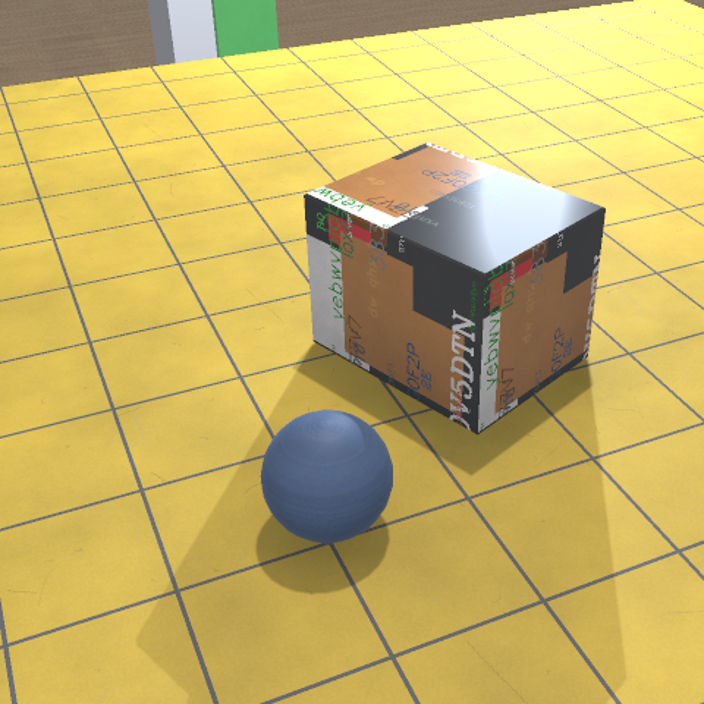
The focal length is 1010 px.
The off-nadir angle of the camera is 56°.
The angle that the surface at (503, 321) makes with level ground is 90°.
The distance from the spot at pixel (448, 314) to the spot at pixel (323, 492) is 3 inches.
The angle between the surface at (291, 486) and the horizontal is 63°.
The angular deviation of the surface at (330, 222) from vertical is 0°.
